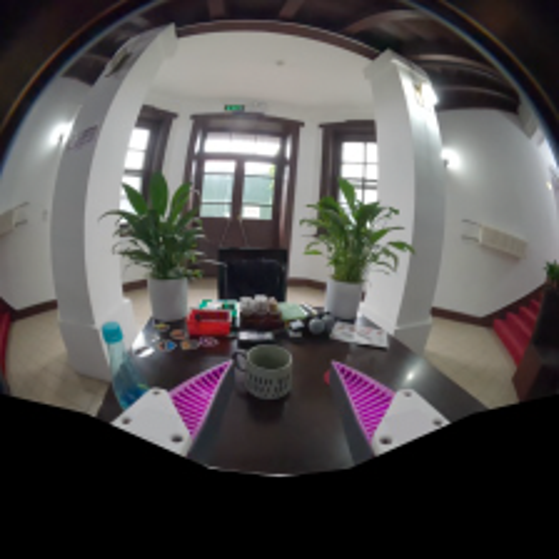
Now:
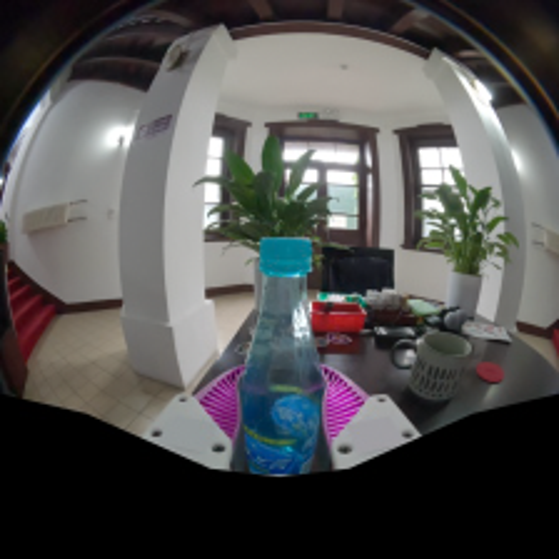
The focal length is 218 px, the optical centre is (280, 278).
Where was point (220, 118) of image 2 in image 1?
[150, 110]
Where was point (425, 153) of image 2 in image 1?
[350, 147]
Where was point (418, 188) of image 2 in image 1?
[335, 181]
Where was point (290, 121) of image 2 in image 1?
[216, 113]
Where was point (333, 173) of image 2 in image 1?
[251, 164]
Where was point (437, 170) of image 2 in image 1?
[359, 165]
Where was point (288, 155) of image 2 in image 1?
[209, 147]
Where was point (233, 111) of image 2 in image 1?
[162, 103]
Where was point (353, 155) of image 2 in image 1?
[273, 148]
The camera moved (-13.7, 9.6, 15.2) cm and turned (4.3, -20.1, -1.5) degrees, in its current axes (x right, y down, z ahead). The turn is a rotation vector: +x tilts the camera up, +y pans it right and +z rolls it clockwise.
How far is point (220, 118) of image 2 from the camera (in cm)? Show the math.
Same point in image 1: (150, 110)
Lens distortion: too large to triangulate
Depth: about 278.5 cm
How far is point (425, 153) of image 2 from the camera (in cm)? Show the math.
Same point in image 1: (350, 147)
Lens distortion: too large to triangulate
Depth: about 259.0 cm
